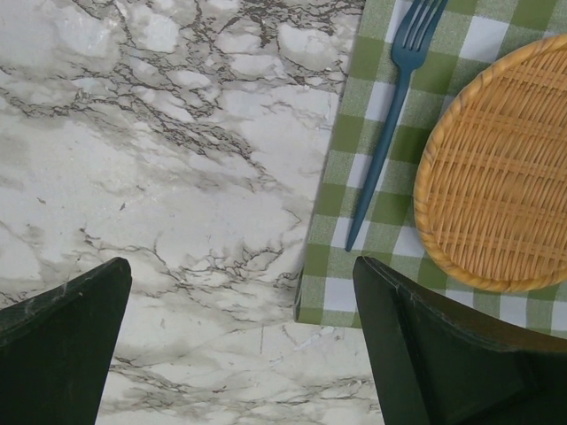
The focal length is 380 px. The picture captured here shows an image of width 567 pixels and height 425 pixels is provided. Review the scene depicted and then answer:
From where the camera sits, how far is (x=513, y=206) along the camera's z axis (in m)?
0.287

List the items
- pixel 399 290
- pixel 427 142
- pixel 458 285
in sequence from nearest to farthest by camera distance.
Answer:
1. pixel 399 290
2. pixel 427 142
3. pixel 458 285

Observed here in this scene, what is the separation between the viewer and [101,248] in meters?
0.276

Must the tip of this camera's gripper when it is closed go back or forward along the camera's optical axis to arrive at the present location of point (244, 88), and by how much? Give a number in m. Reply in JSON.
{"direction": "forward", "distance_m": 0.097}

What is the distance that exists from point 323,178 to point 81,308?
0.197 metres

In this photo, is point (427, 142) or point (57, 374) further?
point (427, 142)

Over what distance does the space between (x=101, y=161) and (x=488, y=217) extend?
276 mm

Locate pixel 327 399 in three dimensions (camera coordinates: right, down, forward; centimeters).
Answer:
(4.1, 17.5, 35.8)

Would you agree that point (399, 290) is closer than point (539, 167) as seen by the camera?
Yes

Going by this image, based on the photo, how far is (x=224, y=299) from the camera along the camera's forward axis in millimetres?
304

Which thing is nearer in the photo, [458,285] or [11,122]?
[11,122]

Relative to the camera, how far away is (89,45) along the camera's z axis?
0.225 m

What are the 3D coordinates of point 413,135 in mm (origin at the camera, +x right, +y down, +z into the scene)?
(88, -52, 267)

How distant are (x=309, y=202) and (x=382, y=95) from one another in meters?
0.087

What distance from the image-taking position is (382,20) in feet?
0.779

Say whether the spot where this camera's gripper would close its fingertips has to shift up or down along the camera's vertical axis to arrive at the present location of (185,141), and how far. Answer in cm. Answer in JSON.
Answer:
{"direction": "up", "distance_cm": 6.8}

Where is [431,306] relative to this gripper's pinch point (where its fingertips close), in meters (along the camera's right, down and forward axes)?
(0.052, 0.003, -0.053)

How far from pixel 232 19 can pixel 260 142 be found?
7.7cm

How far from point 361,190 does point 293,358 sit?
160 millimetres

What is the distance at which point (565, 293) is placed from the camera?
32.8 centimetres

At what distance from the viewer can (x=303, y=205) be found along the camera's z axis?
0.920 feet

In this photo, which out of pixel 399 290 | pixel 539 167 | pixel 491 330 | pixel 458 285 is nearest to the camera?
pixel 491 330

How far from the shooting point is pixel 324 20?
236mm

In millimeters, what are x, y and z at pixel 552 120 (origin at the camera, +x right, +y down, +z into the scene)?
(179, -61, 265)

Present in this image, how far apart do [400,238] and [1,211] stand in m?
0.291

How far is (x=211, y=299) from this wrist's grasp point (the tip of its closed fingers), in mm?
167

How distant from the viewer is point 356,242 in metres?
0.293
